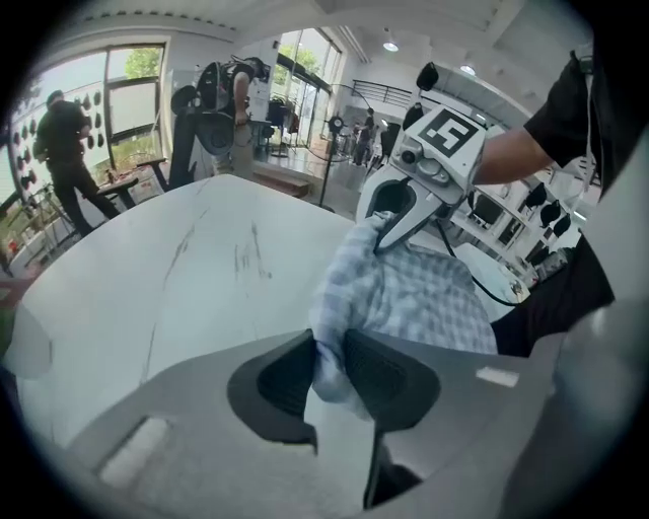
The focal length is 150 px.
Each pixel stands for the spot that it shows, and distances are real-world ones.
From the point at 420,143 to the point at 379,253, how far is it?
141mm

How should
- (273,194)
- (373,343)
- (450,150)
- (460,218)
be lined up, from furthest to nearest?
(460,218) → (273,194) → (450,150) → (373,343)

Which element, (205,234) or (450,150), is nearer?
(450,150)

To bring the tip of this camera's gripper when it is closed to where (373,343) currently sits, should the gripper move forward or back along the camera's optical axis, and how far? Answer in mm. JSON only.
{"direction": "back", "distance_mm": 33}

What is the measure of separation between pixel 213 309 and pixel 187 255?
10.1cm

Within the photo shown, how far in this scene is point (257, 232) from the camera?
233 mm

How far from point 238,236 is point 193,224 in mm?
99

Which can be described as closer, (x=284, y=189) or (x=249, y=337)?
(x=249, y=337)

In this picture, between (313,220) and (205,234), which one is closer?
(205,234)

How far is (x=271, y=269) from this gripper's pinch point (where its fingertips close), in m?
0.112

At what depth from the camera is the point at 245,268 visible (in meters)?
0.175

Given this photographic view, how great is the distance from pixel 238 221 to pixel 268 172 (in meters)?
2.549

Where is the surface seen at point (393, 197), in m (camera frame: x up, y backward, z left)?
(0.083, -0.205, -0.097)

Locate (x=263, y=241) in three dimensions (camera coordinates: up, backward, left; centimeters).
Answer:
(1.9, -21.9, 9.6)

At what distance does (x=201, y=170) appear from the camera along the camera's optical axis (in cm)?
202.3

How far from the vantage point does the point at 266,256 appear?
19.6cm

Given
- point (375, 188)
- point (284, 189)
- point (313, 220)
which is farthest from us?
point (284, 189)

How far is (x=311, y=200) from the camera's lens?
2270 mm

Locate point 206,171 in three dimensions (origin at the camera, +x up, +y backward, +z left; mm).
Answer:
(1479, -2123, 2159)

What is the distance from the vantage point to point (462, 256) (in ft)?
2.257

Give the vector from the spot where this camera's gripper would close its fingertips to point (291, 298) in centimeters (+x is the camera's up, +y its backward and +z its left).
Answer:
(0.5, -5.0, 4.7)

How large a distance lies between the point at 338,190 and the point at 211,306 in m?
2.322

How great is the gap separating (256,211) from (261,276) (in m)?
0.170

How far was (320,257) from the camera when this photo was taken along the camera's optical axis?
220mm

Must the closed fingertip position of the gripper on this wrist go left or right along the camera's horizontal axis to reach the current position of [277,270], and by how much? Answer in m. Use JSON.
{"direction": "left", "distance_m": 0.070}

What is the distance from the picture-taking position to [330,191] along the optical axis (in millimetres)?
2237

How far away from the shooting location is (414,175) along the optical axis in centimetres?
16.4
